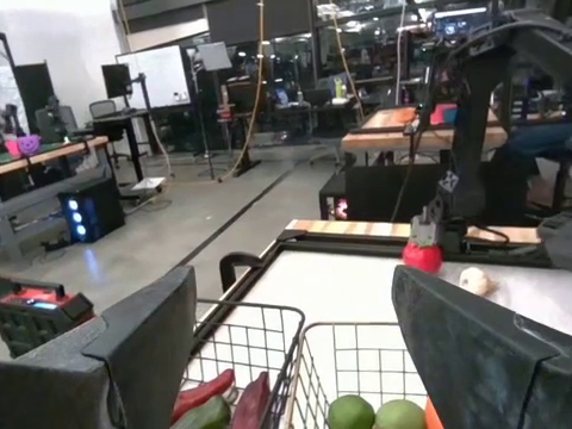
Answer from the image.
the red chili at (192, 397) sideways correction = left by 9 cm
axial distance tip to the red chili at (192, 397) = 27 cm
gripper line to the red chili at (192, 397), vertical (wrist cam) = down by 31 cm
